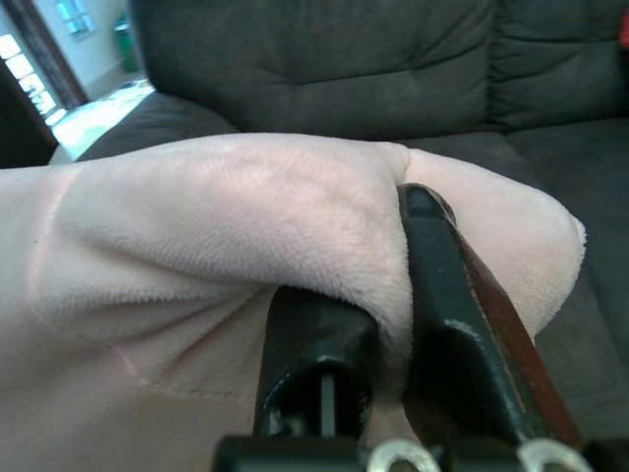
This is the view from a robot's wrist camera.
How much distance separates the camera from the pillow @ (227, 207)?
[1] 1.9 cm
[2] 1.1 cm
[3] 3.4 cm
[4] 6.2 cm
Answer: [4] 6.2 cm
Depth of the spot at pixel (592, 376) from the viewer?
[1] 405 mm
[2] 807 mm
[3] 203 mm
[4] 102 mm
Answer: [1] 405 mm
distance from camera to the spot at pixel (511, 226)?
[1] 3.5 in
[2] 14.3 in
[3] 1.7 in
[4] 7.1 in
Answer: [1] 3.5 in
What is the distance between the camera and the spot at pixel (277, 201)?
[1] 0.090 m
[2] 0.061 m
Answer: [2] 0.061 m
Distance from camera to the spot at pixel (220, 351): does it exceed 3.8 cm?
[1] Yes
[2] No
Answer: [1] Yes
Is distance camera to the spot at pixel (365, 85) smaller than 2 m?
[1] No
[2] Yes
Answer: [2] Yes
